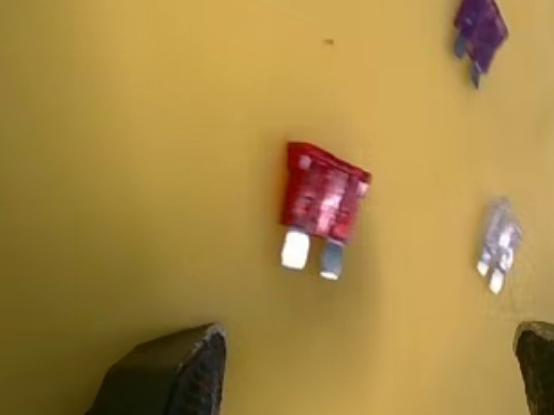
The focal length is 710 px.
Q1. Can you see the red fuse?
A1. yes

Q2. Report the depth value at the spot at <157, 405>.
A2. From the lens, the spot at <157, 405> is about 6.7 cm away.

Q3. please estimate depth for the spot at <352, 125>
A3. From where the picture was taken, the spot at <352, 125> is about 12.6 cm away.

